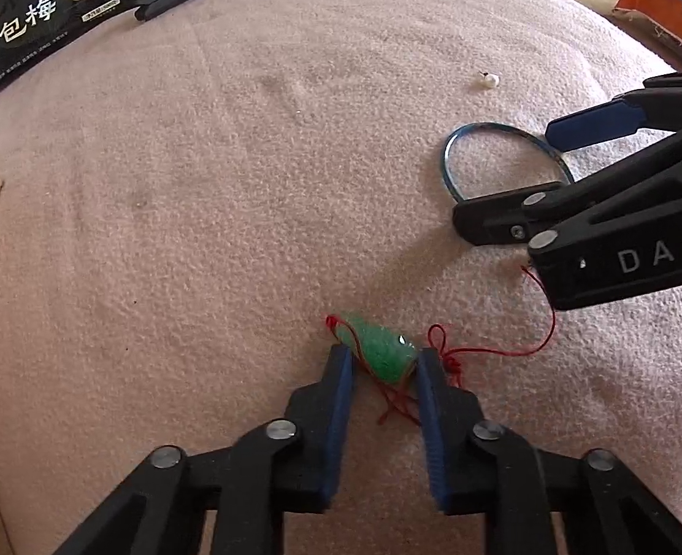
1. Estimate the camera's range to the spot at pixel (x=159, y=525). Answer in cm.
5.0 centimetres
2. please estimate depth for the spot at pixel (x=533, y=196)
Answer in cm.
10.5 centimetres
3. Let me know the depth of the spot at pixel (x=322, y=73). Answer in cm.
19.8 centimetres
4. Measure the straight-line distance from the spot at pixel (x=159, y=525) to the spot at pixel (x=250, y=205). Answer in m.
0.128 metres
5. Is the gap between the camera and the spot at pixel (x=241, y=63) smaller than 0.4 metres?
yes
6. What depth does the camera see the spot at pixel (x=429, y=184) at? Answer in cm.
15.6 centimetres
